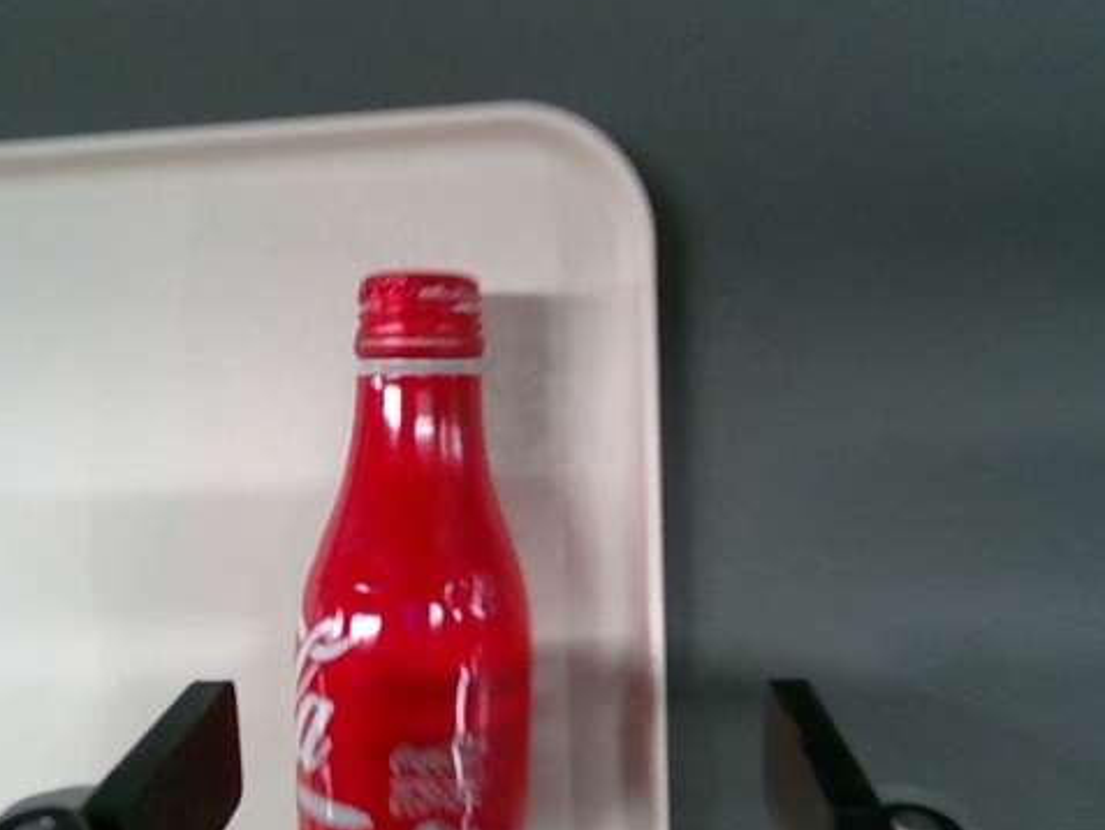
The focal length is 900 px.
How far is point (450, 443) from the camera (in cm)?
20.5
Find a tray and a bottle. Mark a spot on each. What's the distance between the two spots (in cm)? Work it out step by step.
Tray: at (75, 413), depth: about 25.9 cm
Bottle: at (413, 622), depth: about 18.9 cm
Gap across the image: about 11.7 cm
Depth gap = 25.9 - 18.9 = 7.0 cm
Total distance = sqrt(gap across the image^2 + depth gap^2) = sqrt(11.7^2 + 7.0^2) = 13.6 cm
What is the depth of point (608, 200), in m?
0.24
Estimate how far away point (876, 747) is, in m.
0.23
